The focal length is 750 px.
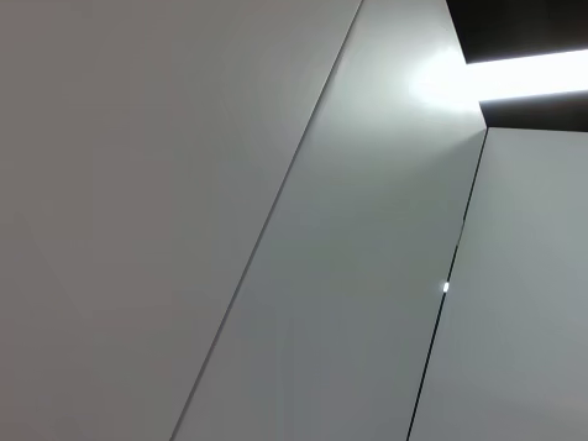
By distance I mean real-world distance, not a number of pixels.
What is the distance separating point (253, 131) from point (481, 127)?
2.093 feet

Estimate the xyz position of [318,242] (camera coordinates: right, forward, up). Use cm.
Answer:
(2.2, 69.0, -2.1)

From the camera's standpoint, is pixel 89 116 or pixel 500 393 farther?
pixel 500 393

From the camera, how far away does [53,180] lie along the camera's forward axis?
0.42 metres

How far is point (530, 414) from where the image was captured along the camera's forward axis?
0.88 meters

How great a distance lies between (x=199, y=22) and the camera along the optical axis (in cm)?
51.8

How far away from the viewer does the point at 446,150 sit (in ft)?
3.28

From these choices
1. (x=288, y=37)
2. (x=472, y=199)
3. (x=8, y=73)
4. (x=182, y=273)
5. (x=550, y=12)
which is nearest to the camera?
(x=8, y=73)

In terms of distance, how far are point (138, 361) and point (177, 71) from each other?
0.19 meters

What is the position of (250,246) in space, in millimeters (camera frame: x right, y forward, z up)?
(-34, 591, -20)

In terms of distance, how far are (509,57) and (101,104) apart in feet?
7.56

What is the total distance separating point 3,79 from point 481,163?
34.08 inches

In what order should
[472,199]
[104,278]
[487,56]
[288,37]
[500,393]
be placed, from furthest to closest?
[487,56] → [472,199] → [500,393] → [288,37] → [104,278]

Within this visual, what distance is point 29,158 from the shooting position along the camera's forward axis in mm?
406

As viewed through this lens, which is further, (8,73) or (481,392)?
(481,392)

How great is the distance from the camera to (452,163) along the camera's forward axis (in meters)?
1.03

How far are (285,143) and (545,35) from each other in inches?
91.98

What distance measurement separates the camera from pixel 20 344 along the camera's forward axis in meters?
0.41

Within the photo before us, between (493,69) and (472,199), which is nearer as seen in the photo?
(472,199)

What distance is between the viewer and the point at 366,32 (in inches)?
29.55

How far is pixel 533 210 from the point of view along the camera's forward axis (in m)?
1.05

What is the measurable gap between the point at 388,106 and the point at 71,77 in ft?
1.48

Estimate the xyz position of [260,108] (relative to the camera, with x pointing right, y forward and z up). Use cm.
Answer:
(-2.6, 58.9, 8.8)
